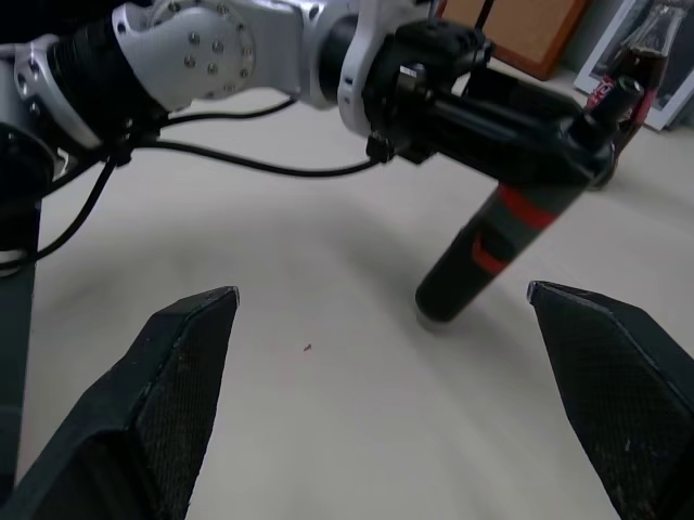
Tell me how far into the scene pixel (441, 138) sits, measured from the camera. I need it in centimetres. roughly 18.3 centimetres
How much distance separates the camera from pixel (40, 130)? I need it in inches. roughly 9.2 inches
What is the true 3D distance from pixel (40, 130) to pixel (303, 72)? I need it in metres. roughly 0.149 metres
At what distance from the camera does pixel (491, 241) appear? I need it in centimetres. roughly 22.0 centimetres
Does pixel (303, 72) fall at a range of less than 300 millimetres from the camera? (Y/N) Y
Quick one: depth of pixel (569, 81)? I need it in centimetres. roughly 75.1 centimetres
